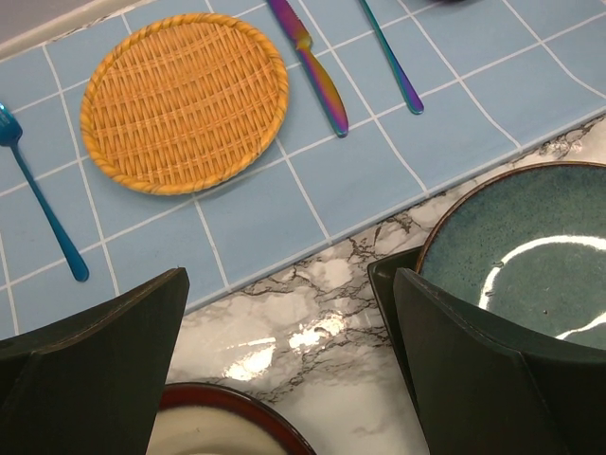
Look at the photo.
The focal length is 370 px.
For the spoon at (11,132), the stationary target, which direction must the knife at (291,24) be moved horizontally in the image? left
Is the teal plate at (518,248) to the left of the robot's fingers? No.
With the teal plate at (518,248) as the fixed target, is the spoon at (11,132) moved down or up in the image? down
